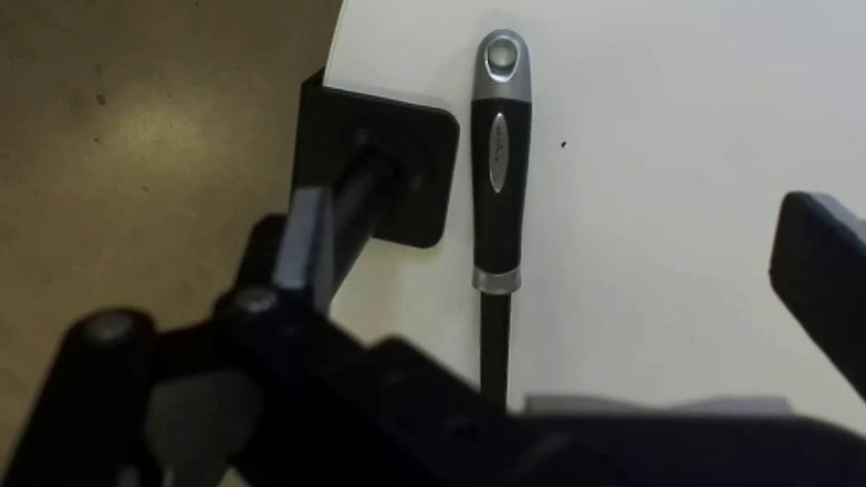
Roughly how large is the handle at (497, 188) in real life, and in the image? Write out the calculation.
Real span ≈ 13.0 cm
Edge pixels: (493, 293), (505, 30)
Span in the image = √((505 − 493)² + (293 − 30)²) = 263 px
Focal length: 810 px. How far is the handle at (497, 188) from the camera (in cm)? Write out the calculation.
Depth = focal length × real span / span in the image = 810 × 13.0 / 263 = 40.0 cm
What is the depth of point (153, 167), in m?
1.304
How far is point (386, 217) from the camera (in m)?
0.420
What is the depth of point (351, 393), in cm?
9.0
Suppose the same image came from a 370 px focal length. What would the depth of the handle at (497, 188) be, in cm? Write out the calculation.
Depth = focal length × real span / span in the image = 370 × 13.0 / 263 = 18.3 cm
